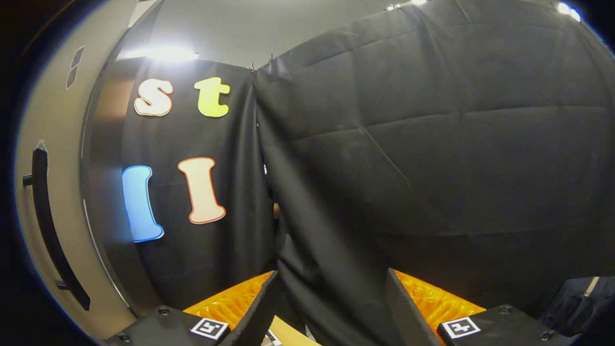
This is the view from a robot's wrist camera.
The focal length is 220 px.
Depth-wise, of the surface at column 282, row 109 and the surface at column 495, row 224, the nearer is the surface at column 495, row 224.
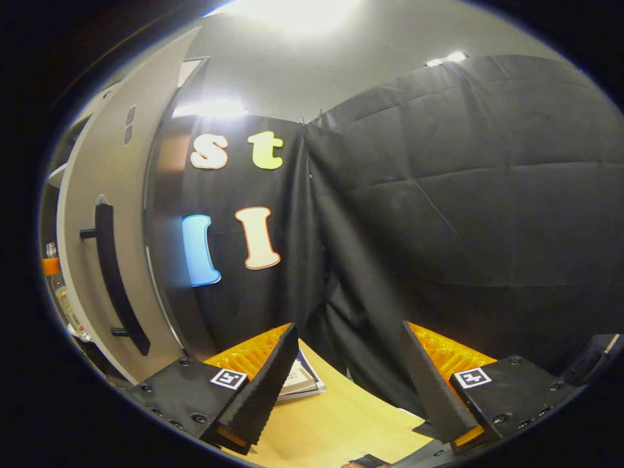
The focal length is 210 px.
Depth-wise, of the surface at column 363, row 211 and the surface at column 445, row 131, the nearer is the surface at column 445, row 131.
